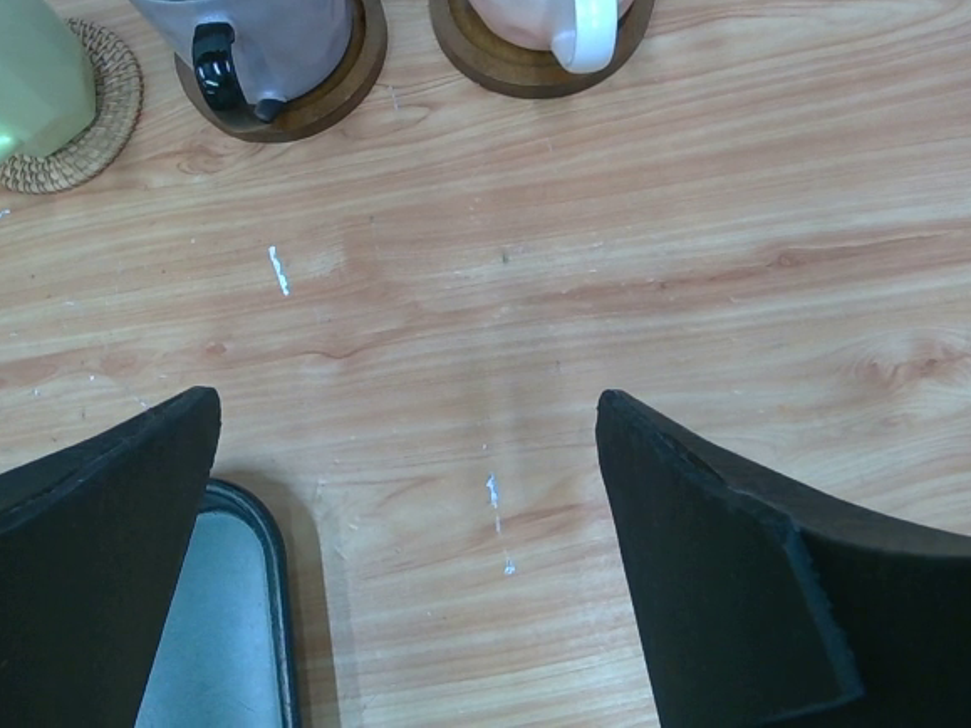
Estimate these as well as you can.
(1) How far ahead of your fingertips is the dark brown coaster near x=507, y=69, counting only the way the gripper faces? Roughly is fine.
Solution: In the gripper's forward direction, the gap from the tips to the dark brown coaster near x=507, y=69 measures 21 centimeters.
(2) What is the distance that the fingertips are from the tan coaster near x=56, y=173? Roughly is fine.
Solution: The separation between the fingertips and the tan coaster near x=56, y=173 measures 28 centimeters.
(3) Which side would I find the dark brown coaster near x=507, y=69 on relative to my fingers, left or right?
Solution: Compared with the jaws, the dark brown coaster near x=507, y=69 is off to the right.
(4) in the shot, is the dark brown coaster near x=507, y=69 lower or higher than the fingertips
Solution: The dark brown coaster near x=507, y=69 is higher in the shot.
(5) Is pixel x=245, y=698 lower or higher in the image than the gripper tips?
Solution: In the image, pixel x=245, y=698 appears lower than the gripper tips.
